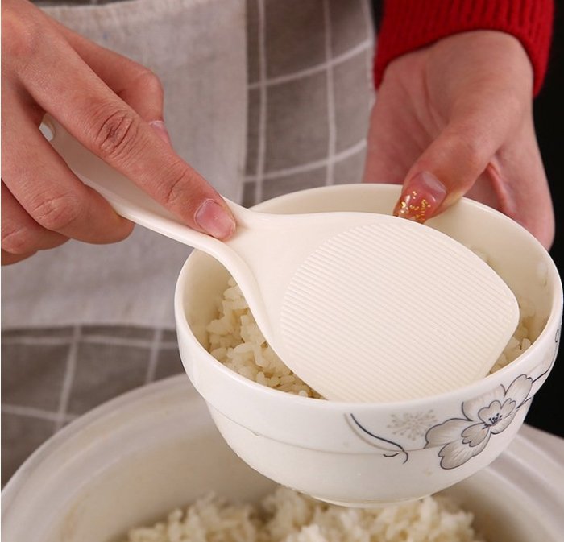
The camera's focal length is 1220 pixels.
Do you know how wide the white ceramic bowl at [378, 429] is in m? Format: JSON

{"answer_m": 0.110}

So how far is the white plastic scoop at [346, 290] from the white ceramic bowl at [378, 429] in m? Format: JSON

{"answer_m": 0.051}

